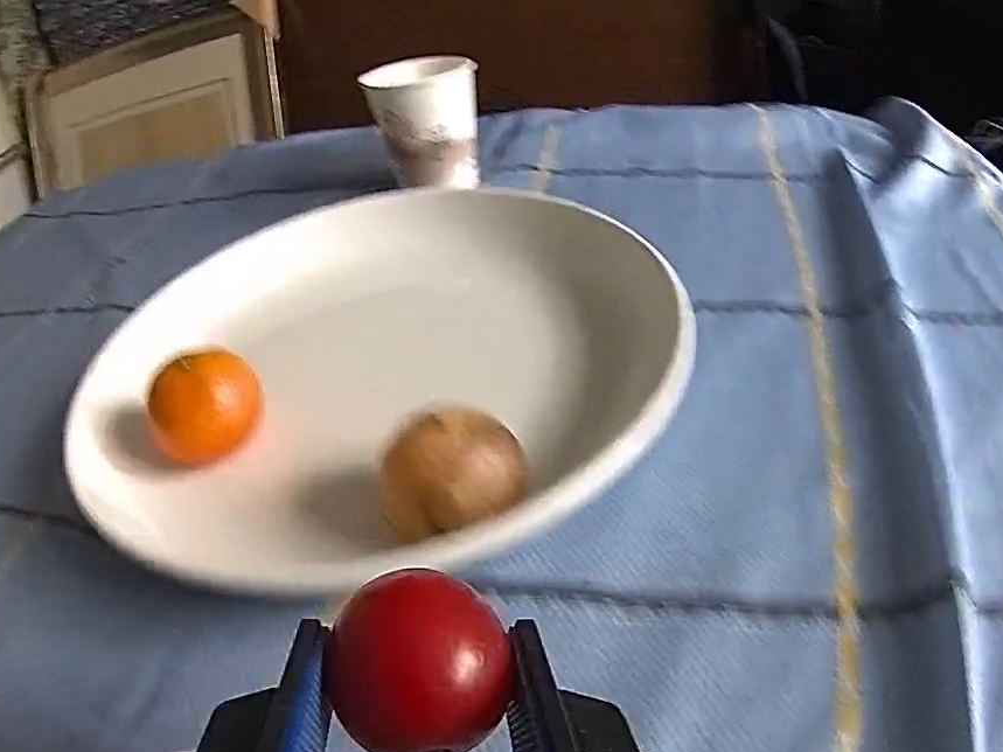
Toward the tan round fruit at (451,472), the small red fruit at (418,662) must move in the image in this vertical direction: up.
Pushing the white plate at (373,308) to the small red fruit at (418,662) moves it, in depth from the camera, closer
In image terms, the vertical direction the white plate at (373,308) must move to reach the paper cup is up.
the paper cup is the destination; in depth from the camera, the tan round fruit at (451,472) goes farther
